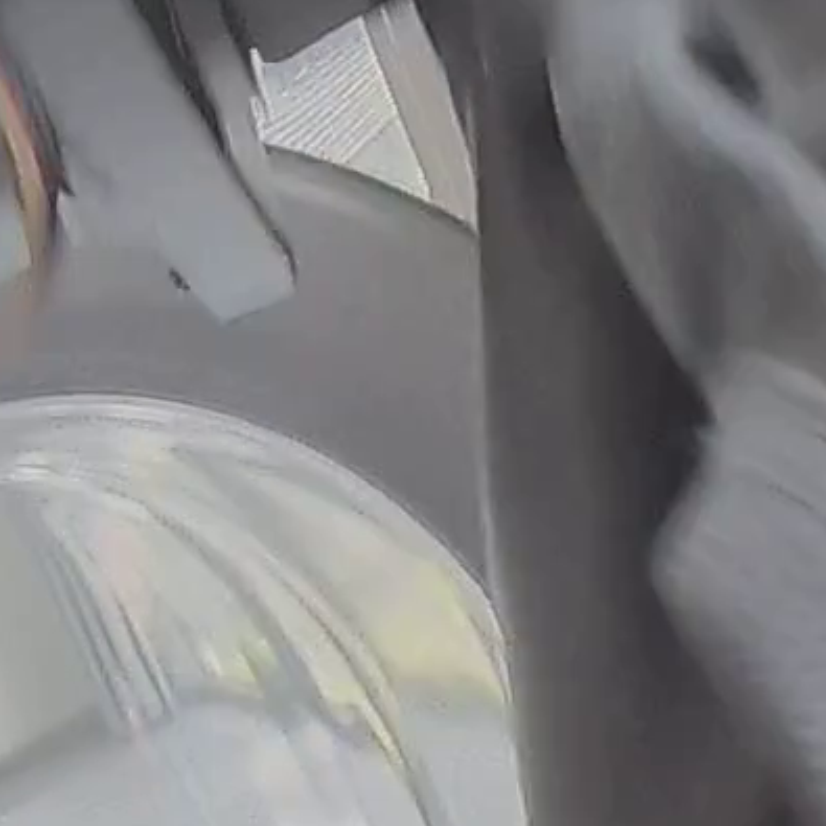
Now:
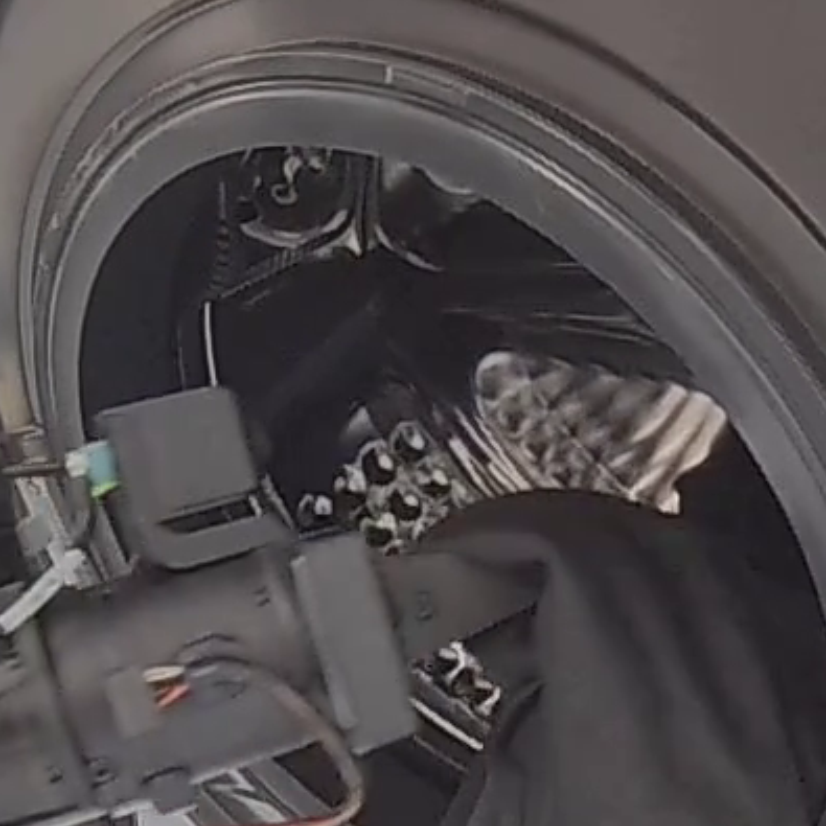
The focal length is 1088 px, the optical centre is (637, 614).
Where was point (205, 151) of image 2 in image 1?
out of view
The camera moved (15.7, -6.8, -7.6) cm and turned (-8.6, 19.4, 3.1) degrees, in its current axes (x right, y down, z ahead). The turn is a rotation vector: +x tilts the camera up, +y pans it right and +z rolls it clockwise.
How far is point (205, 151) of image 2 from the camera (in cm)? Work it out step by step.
Match in image 1: out of view, so can't triangulate
Depth ≈ 24.7 cm
